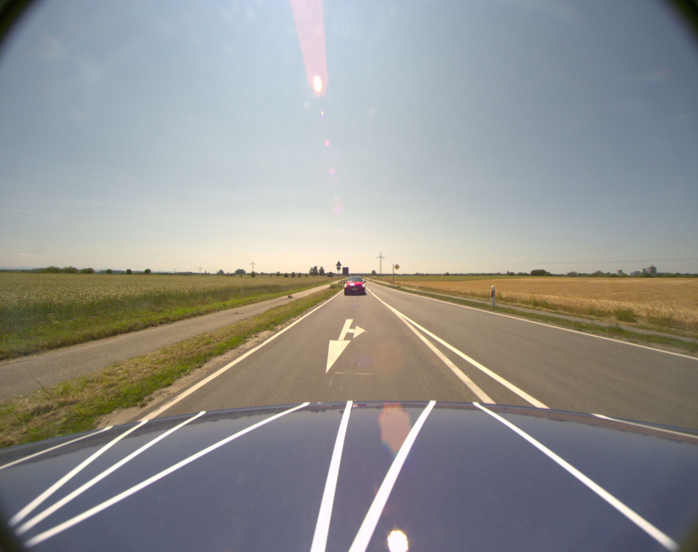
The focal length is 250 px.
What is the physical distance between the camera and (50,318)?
7.55 metres

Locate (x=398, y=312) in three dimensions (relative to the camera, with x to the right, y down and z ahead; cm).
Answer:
(217, 151, 1094)

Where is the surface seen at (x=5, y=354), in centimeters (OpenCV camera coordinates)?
(-748, 164, 532)

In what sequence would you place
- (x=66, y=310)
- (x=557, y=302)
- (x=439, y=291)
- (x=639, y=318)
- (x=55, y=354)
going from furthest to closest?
(x=439, y=291) → (x=557, y=302) → (x=639, y=318) → (x=66, y=310) → (x=55, y=354)

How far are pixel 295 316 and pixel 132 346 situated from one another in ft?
17.4

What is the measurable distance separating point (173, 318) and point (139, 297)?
2753 millimetres

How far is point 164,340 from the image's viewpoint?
7368 mm

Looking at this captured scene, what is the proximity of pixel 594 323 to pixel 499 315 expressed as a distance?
242 inches

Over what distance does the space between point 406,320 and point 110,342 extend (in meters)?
9.18

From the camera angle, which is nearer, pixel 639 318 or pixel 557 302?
pixel 639 318

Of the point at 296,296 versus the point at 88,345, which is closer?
the point at 88,345

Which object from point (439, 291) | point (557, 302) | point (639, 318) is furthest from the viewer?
point (439, 291)

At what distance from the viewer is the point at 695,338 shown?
28.9 ft

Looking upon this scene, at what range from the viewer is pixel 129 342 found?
7.14 m

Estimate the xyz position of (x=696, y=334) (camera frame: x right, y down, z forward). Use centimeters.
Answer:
(1337, 216, 948)

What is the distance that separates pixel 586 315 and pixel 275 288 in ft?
83.2

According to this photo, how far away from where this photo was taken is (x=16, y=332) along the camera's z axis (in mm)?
6786

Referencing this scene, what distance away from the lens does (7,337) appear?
21.2 ft

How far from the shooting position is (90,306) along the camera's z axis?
8.79m

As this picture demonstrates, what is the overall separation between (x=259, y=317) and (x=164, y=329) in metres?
3.33

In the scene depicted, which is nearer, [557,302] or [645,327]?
[645,327]

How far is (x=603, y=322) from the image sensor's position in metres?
11.9

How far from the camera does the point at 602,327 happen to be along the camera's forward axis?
10.7 m
